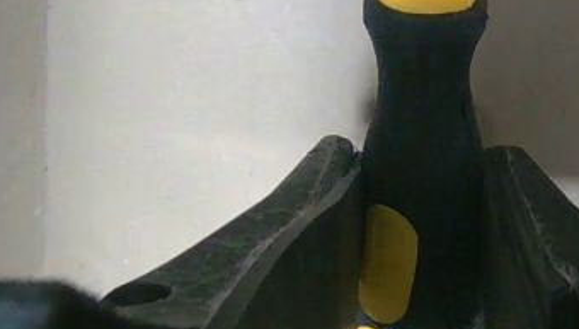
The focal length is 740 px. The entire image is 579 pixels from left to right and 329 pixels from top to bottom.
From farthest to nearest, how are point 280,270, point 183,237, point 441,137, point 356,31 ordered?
point 183,237 > point 356,31 > point 441,137 > point 280,270

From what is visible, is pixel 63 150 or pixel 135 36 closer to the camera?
pixel 135 36

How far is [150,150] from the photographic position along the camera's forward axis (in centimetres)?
18.2

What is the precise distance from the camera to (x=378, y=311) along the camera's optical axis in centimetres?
13.6

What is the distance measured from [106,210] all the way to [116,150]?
0.75 inches

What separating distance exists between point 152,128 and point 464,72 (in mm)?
83

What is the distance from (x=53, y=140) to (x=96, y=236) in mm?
28

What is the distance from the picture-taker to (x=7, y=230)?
0.202 metres

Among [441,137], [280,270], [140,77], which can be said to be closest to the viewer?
[280,270]

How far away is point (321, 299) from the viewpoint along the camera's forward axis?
0.091m

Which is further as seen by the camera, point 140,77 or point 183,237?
point 183,237

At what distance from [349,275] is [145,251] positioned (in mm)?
93

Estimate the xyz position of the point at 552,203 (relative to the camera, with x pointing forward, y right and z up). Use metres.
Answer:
(0.102, 0.037, -0.006)

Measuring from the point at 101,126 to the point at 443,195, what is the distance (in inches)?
3.56

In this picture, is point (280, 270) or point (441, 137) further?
point (441, 137)

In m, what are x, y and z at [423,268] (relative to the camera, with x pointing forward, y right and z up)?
(0.129, 0.023, -0.018)

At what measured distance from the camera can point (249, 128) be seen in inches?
6.70

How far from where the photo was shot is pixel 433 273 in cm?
12.9

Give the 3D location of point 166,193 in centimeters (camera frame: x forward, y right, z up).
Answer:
(18.8, -2.8, -0.6)

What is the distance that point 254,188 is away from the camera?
179 millimetres

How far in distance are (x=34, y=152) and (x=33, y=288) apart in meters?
0.158

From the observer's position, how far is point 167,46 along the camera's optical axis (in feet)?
0.539

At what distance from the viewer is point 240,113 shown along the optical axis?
16.8 centimetres
